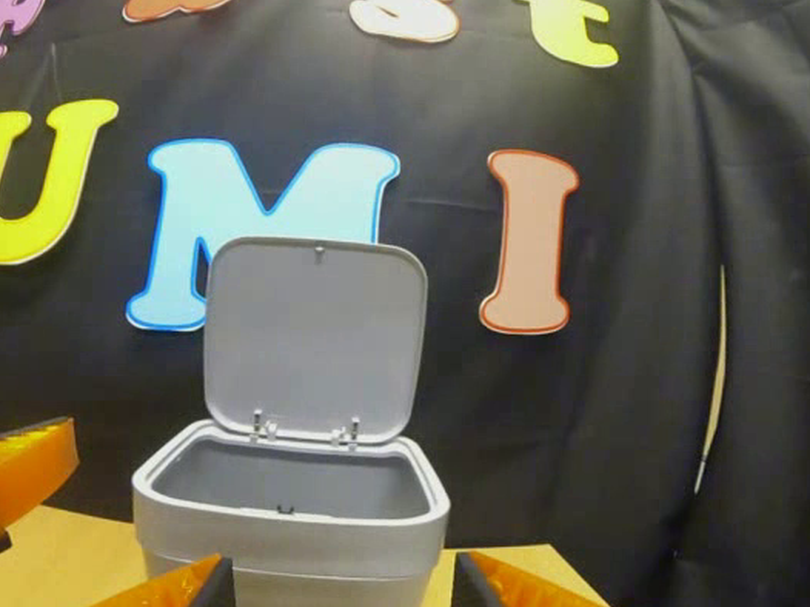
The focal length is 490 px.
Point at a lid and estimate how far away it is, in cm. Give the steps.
Location: (314, 321)
Edges: (205, 332), (420, 346)
Size in pixels = sqrt((420 - 205)**2 + (346 - 332)**2) = 215 px
Actual size ~ 18.9 cm
Distance from the camera = focal length * actual size / size in pixels = 490 * 18.9 / 215 = 43.1 cm
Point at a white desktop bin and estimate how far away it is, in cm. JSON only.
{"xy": [294, 487], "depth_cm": 43.5}
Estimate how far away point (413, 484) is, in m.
0.363
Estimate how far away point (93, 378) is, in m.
0.624
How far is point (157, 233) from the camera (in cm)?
59.6
